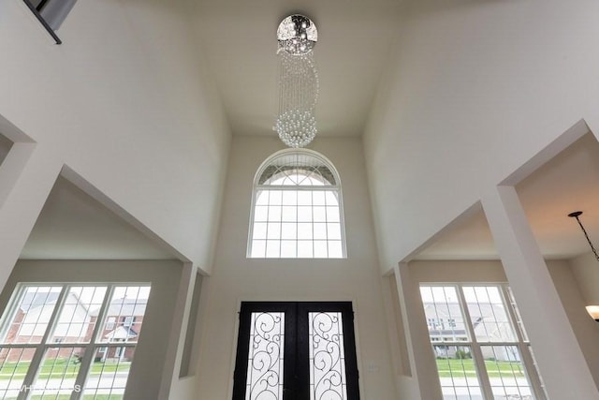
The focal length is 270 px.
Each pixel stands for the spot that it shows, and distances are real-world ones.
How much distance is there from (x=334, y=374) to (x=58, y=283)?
493 cm

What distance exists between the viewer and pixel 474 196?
222 centimetres

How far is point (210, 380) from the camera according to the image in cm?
387

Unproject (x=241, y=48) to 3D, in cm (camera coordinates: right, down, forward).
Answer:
(-89, -235, 411)

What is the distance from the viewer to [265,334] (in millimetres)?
4227

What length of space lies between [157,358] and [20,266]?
10.3 feet

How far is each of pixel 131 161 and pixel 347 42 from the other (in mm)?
3472

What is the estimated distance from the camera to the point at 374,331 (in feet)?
13.8

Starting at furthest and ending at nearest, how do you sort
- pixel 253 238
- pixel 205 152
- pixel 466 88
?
pixel 253 238 > pixel 205 152 > pixel 466 88

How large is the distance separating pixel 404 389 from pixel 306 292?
72.6 inches

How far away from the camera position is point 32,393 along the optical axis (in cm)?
395

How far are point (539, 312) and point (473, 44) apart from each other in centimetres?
212

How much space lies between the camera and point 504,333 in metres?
4.48

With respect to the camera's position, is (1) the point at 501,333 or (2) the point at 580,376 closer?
(2) the point at 580,376

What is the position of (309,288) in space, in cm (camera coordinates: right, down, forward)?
(16, 147, 445)

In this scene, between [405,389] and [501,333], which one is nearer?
[405,389]

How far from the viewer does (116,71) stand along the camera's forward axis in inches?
85.6

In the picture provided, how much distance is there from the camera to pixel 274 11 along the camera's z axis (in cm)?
362

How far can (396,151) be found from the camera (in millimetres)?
3984

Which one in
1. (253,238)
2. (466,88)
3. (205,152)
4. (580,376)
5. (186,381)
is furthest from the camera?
(253,238)

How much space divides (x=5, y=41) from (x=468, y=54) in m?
3.15

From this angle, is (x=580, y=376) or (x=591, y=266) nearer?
(x=580, y=376)

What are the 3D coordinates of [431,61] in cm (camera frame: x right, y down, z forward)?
(149, -156, 299)
